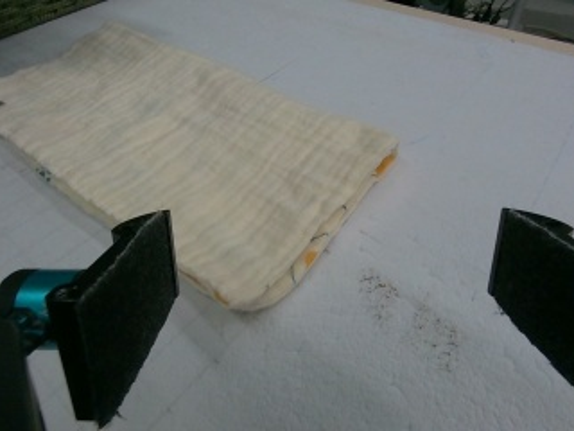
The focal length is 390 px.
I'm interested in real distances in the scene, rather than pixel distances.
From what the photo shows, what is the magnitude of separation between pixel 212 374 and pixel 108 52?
0.288 meters

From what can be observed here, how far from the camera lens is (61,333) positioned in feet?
0.204

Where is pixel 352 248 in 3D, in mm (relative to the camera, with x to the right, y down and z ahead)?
(32, 16, 192)

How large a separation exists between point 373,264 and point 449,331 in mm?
43

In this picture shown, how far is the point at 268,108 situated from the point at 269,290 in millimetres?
133

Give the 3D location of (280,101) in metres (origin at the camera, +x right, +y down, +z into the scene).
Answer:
(-0.004, -0.076, 0.260)

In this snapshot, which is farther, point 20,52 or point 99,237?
point 20,52

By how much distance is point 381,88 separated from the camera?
0.290 m

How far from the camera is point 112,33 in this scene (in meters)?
0.337

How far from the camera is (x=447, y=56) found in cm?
32.0

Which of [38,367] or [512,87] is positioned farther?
[512,87]

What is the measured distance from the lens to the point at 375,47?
1.101 feet

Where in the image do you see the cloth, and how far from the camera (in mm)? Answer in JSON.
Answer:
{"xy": [208, 171], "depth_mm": 234}

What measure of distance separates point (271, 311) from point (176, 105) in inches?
7.03

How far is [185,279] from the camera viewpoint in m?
0.182

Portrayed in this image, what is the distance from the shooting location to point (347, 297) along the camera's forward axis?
17.3 centimetres

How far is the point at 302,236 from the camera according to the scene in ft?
0.619
